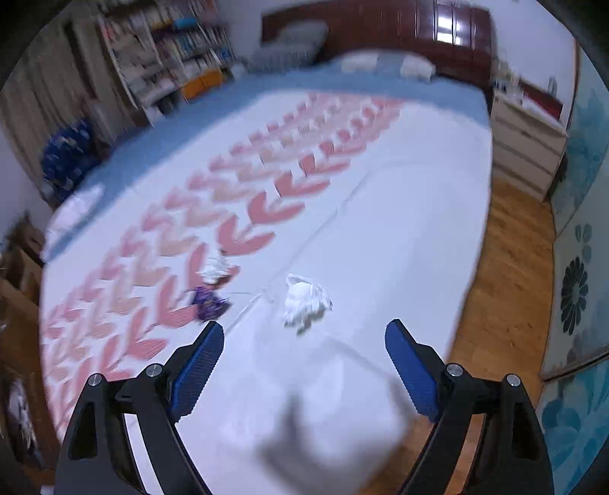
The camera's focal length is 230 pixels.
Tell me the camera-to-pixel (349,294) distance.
Approximately 0.248 m.
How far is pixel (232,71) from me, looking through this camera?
Approximately 1.568 m.
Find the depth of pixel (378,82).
Approximately 0.735 m.
